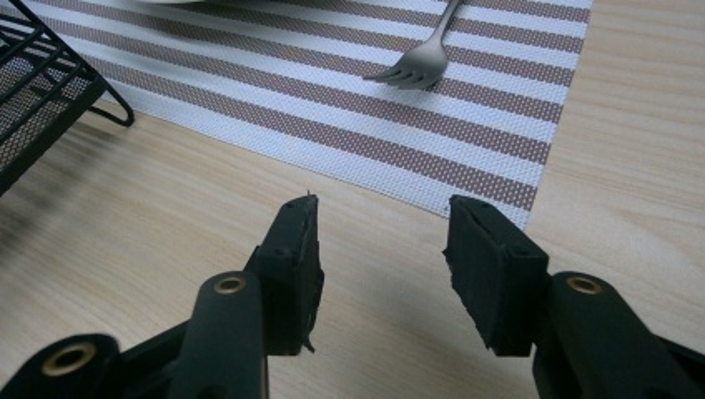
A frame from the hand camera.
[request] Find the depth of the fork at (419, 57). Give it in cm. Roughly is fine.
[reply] 18 centimeters
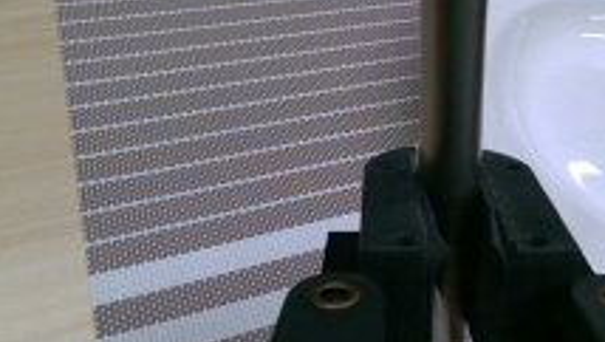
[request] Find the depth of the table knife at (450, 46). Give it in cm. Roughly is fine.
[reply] 8 centimeters
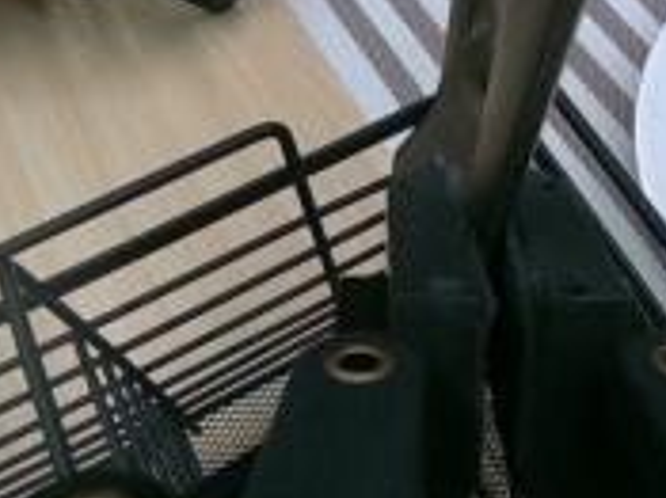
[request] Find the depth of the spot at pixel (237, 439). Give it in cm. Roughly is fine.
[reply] 27 centimeters
